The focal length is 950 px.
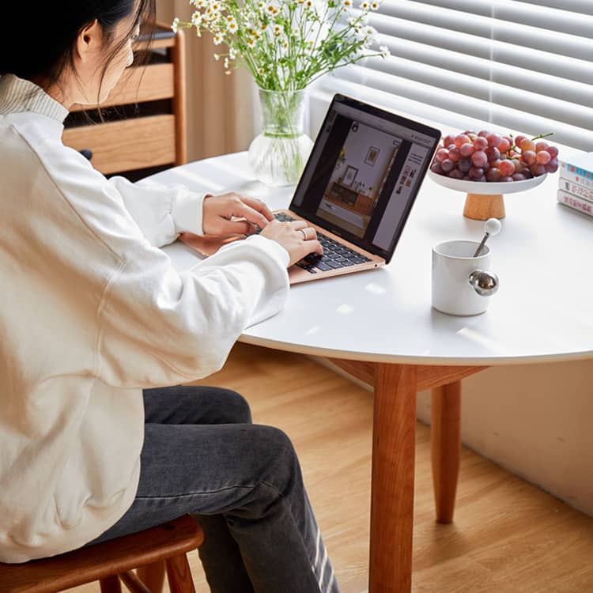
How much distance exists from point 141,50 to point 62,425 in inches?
23.3

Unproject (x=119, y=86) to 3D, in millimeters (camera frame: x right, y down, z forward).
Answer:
(-449, -534, 2410)

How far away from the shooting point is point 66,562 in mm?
1164

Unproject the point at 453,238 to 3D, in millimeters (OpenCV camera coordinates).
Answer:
(256, -95, 1548)

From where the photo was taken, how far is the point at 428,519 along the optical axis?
205 centimetres

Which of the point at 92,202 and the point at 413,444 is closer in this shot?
the point at 92,202

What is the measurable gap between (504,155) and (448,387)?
52cm

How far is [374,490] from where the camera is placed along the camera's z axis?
1.36 metres

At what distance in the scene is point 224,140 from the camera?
113 inches

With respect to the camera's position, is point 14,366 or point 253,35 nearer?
point 14,366

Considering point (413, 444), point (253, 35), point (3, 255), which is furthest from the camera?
point (253, 35)

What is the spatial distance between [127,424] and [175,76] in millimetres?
1549

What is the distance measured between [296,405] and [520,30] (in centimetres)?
109

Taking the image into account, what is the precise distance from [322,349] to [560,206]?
68cm

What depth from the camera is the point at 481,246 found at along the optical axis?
129 centimetres

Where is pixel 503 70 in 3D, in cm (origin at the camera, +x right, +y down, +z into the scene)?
(46, -51, 212)

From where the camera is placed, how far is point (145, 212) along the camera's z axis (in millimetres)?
1568

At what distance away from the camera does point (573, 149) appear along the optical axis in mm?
2008

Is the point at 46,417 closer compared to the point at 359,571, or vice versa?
the point at 46,417

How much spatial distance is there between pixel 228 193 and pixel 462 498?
96 cm

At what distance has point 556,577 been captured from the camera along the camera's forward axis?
186 centimetres

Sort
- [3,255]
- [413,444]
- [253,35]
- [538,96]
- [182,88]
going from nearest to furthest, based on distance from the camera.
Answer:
1. [3,255]
2. [413,444]
3. [253,35]
4. [538,96]
5. [182,88]

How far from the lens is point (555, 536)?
6.51ft
